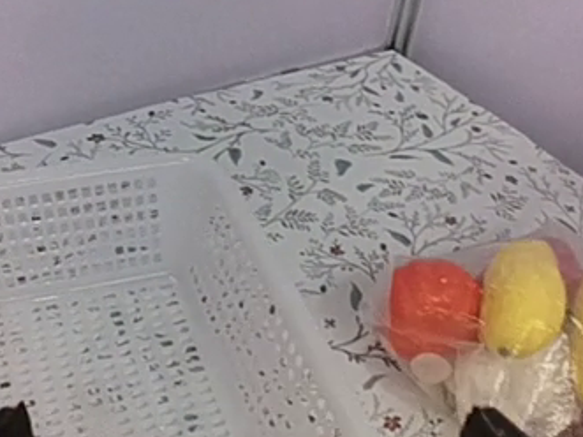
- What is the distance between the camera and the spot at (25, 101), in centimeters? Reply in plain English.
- Relative to the camera, the spot at (25, 101) sits at a depth of 60.6 centimeters.
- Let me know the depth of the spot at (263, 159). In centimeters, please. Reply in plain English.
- From where the picture was taken, the spot at (263, 159) is about 64.8 centimeters away.
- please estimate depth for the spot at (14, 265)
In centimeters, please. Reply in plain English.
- The spot at (14, 265) has a depth from the camera of 43.6 centimeters.
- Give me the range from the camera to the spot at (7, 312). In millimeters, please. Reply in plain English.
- In this image, the depth of the spot at (7, 312) is roughly 442 millimeters.
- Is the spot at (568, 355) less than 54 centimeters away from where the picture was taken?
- Yes.
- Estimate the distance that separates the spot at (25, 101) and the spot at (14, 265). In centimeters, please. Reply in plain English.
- From the spot at (25, 101) to the spot at (14, 265) it is 25.0 centimeters.
